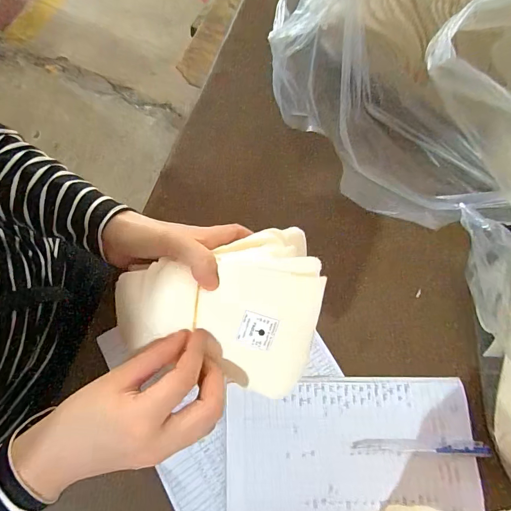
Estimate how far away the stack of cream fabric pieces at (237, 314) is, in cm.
30.2
